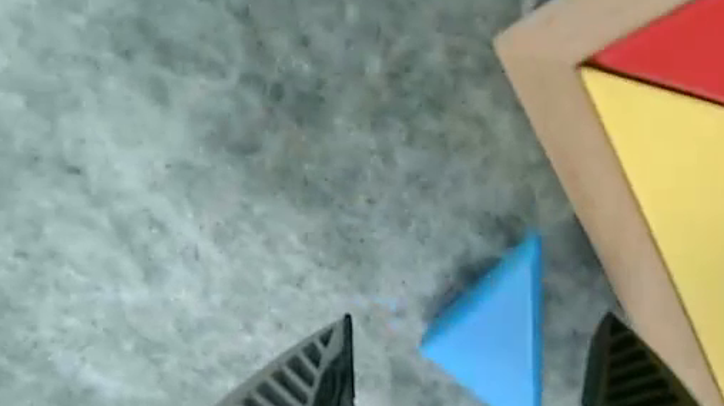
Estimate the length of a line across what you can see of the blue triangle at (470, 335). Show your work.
Actual span ≈ 2.4 cm
Edges: (423, 335), (542, 335)
Span in pixels = 542 − 423 = 119 px
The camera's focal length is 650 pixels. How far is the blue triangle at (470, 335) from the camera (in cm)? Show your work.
Depth = focal length × actual span ÷ span in pixels = 650 × 2.4 ÷ 119 = 13.1 cm
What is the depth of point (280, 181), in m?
0.12
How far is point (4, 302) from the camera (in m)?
0.14
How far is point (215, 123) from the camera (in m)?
0.12
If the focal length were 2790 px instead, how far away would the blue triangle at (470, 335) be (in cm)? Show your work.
Depth = focal length × actual span ÷ span in pixels = 2790 × 2.4 ÷ 119 = 56.3 cm
